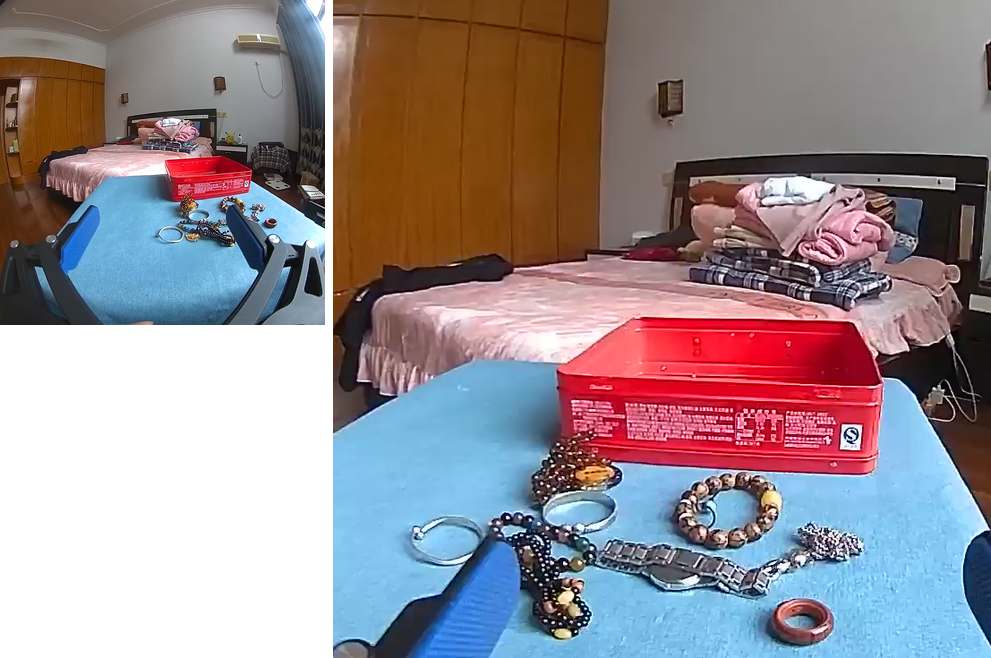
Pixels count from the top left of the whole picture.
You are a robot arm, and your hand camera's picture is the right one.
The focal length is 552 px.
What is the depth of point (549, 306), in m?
1.318
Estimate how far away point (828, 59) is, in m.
2.566
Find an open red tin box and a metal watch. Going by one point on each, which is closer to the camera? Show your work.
Open red tin box: pixel (720, 415), depth ≈ 39.1 cm
Metal watch: pixel (685, 565), depth ≈ 27.4 cm
Compare the depths: 27.4 < 39.1
Closer: metal watch
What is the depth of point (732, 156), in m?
3.100
